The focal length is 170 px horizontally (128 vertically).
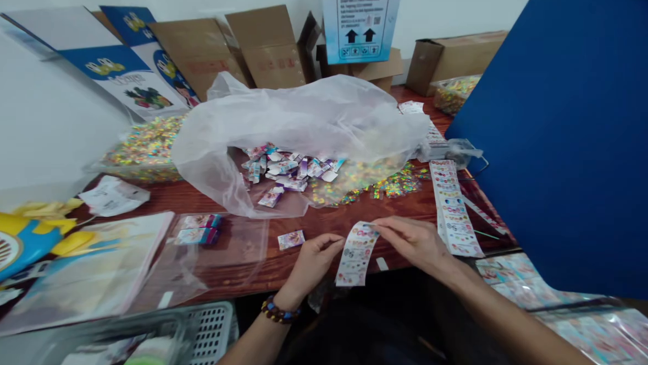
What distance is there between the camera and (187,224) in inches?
16.80

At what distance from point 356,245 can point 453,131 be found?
58.2 centimetres

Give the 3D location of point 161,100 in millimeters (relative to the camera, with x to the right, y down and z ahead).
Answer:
(-672, -449, 763)

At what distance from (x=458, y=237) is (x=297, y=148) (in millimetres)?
444

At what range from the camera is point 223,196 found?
0.410 meters

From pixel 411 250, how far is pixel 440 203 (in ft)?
0.905

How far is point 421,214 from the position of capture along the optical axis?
0.425m

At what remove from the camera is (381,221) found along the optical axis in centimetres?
26.1

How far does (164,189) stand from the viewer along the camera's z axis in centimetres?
60.6

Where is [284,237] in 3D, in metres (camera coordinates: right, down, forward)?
(-0.090, 0.171, 0.410)

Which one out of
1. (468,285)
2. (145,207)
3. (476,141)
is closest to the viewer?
(468,285)

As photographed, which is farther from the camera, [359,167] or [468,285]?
[359,167]

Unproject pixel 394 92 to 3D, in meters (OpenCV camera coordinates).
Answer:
(0.458, -0.769, 1.075)

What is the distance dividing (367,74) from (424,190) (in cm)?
65.1

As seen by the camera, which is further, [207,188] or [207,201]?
[207,201]

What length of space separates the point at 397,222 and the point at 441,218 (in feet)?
0.807

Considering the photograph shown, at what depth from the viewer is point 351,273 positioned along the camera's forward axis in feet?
1.042

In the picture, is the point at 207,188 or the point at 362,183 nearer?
the point at 207,188

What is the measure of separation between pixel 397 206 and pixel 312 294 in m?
0.765

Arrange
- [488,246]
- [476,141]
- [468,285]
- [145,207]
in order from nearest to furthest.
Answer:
1. [468,285]
2. [488,246]
3. [476,141]
4. [145,207]

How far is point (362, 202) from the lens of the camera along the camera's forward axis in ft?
1.539

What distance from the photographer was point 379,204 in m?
0.457

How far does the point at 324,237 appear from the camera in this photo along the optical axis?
0.313m
